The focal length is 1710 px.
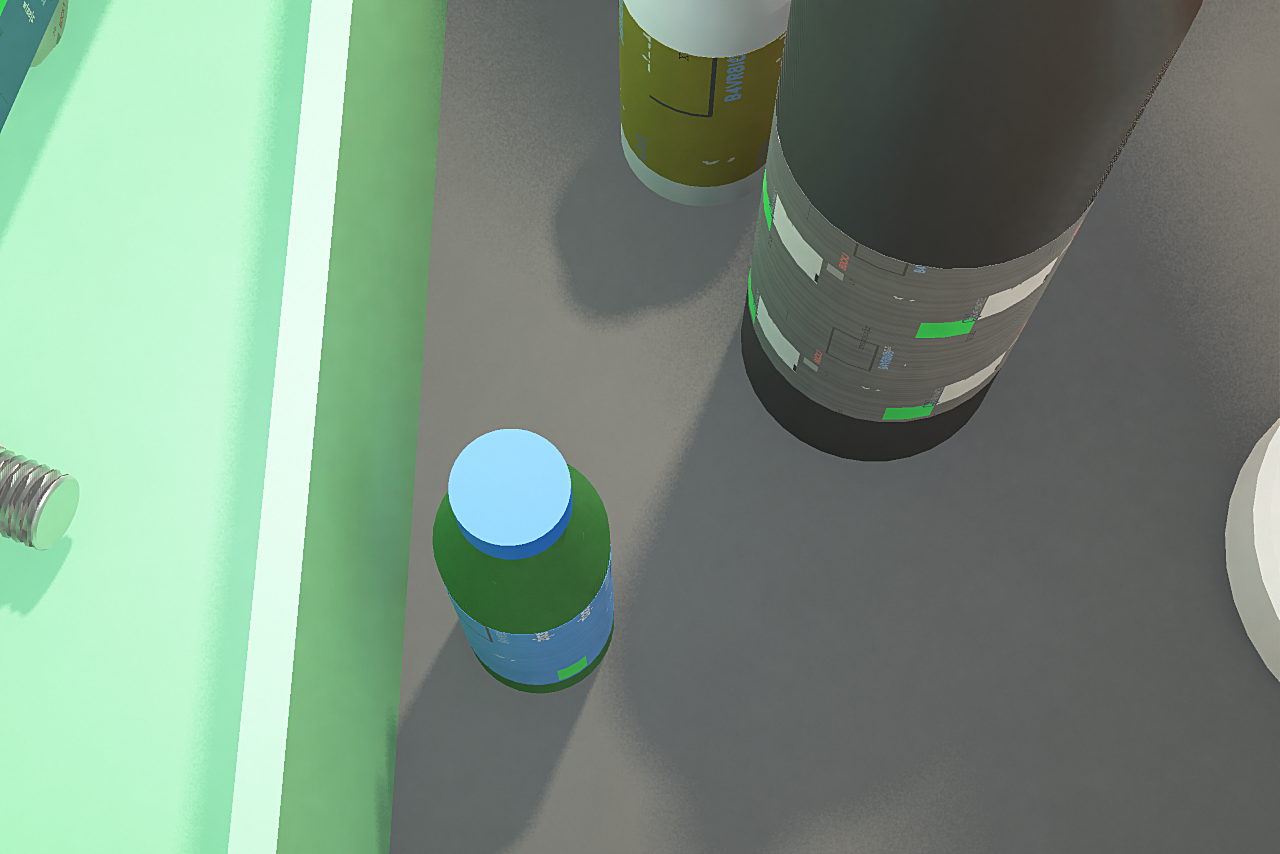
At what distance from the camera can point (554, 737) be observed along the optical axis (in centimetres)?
54.4

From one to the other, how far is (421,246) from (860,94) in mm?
238

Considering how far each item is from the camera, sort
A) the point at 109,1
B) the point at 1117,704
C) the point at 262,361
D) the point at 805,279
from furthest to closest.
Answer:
the point at 109,1 > the point at 262,361 > the point at 1117,704 > the point at 805,279

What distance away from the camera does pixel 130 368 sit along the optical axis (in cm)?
58.2

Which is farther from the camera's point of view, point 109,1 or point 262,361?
point 109,1

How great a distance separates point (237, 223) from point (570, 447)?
14.3 centimetres

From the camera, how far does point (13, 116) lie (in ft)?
2.013

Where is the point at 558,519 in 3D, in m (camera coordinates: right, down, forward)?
(-0.020, 0.022, 0.415)

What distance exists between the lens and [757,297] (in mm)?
527

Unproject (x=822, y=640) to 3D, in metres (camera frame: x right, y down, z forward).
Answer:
(0.059, 0.069, 0.554)

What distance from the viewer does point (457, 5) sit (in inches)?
24.91

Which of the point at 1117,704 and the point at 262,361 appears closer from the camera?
the point at 1117,704

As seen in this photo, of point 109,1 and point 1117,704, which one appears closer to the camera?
point 1117,704

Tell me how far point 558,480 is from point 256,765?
9.9 centimetres

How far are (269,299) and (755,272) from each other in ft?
0.581

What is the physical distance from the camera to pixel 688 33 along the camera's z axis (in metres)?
0.503

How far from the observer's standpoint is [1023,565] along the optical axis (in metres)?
0.563

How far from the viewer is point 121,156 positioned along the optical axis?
1.996 ft

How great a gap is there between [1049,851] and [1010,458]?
0.423 feet

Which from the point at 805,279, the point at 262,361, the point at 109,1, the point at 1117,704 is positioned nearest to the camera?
the point at 805,279

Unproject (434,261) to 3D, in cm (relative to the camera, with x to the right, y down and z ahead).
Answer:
(-7.2, -5.8, 59.8)

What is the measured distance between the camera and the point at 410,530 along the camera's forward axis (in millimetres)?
565

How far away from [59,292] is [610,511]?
0.206 meters
